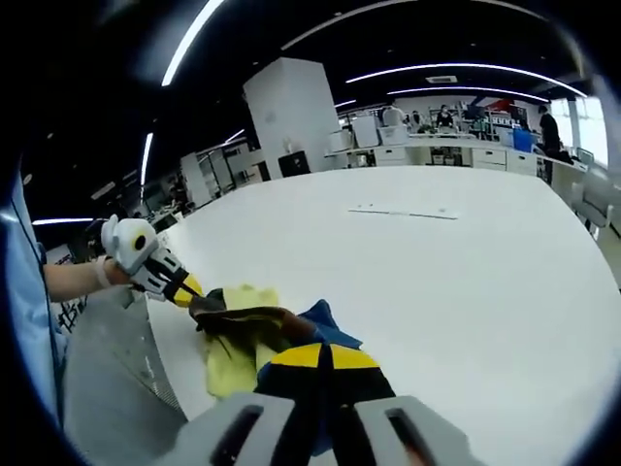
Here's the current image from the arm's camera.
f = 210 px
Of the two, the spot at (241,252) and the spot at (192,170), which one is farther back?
The spot at (192,170), I'd say.
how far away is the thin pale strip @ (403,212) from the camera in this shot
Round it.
That's 47 cm.
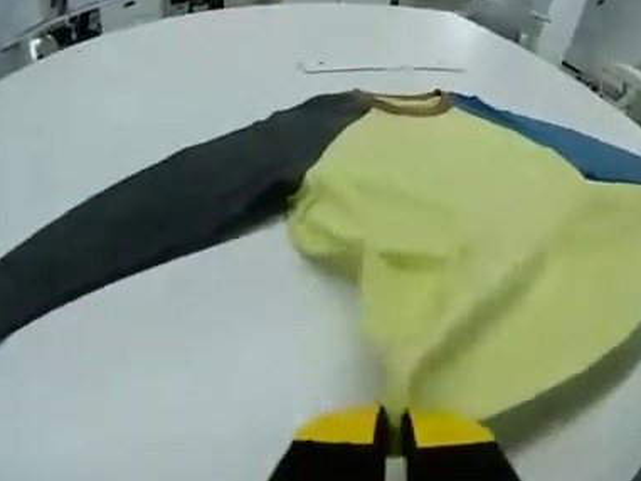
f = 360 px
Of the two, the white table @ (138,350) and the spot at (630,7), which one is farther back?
The spot at (630,7), I'd say.
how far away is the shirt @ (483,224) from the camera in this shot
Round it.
That's 25 cm.
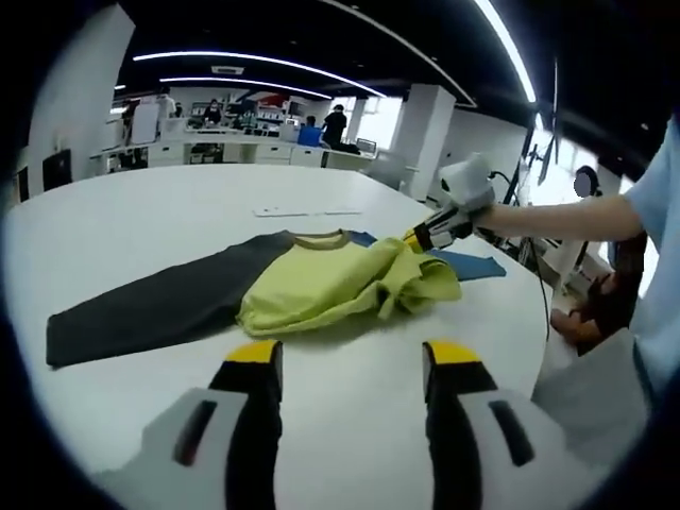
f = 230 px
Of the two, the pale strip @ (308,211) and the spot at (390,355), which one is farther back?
The pale strip @ (308,211), I'd say.
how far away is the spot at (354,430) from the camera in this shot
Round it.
That's 14 cm.
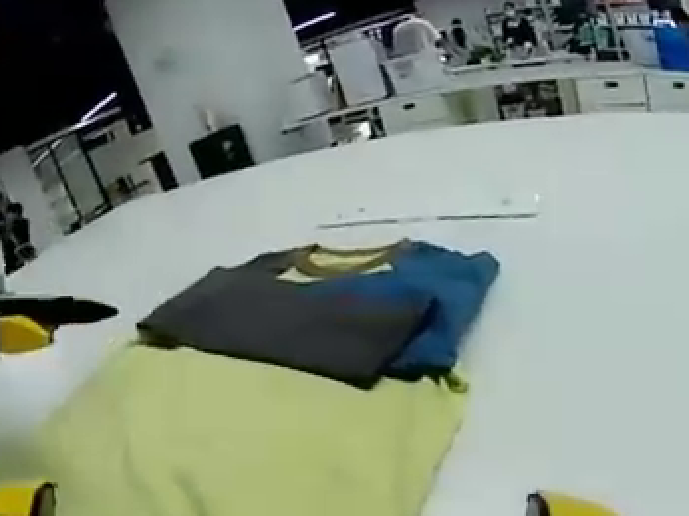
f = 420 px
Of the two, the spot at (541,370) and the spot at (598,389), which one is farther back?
The spot at (541,370), I'd say.
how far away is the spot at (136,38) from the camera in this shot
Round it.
That's 279 cm.
